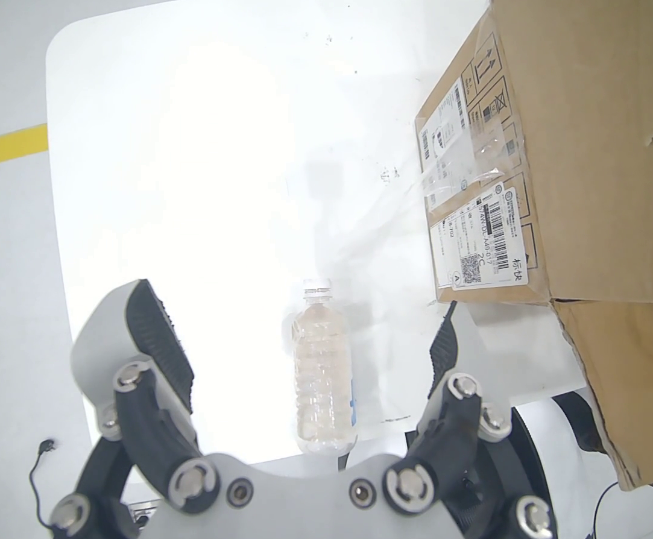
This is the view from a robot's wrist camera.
Prompt: depth of the table at pixel (188, 210)
(Unit: mm)
Response: 336

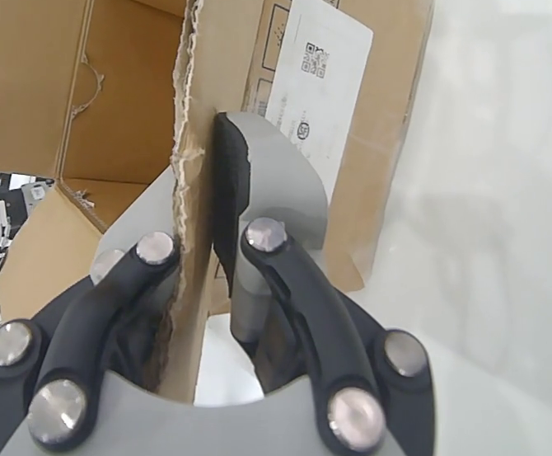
Prompt: depth of the surface at (507, 180)
(Unit: mm)
Response: 266

